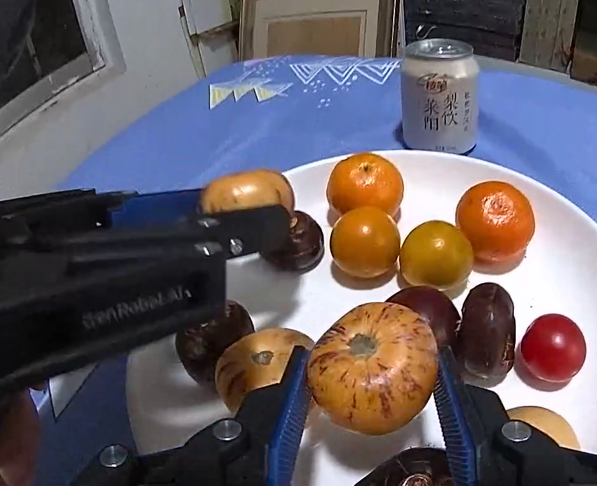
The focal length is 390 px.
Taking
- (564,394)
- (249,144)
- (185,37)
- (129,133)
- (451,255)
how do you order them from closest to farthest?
1. (564,394)
2. (451,255)
3. (249,144)
4. (129,133)
5. (185,37)

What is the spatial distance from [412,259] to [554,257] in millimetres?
87

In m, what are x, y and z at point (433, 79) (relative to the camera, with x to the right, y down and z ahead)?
(0.096, -0.124, 0.262)

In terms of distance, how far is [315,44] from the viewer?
124.7 cm

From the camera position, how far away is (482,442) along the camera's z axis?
0.07 metres

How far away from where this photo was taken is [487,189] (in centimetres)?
19.4

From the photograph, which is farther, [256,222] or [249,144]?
[249,144]

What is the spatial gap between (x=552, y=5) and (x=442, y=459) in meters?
1.26

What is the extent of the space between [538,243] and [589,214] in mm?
72

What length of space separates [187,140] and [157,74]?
1.09m

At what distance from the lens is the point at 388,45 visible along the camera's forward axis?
1134mm

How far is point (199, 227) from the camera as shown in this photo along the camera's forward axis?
0.385 feet

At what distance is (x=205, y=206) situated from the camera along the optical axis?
166 mm

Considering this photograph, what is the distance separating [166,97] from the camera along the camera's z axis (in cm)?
136.5

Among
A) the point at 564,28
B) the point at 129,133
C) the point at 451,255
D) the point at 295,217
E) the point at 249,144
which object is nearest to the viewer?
the point at 451,255

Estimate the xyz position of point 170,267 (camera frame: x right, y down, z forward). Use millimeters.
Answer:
(-30, 5, 87)

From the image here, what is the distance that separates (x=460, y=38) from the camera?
1077mm

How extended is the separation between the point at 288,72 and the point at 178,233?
47.8 centimetres

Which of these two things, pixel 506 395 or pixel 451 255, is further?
pixel 451 255

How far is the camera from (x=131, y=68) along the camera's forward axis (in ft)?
3.98

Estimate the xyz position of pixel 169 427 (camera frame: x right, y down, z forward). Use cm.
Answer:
(-6.2, 8.1, 15.8)

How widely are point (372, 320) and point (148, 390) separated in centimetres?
11.8
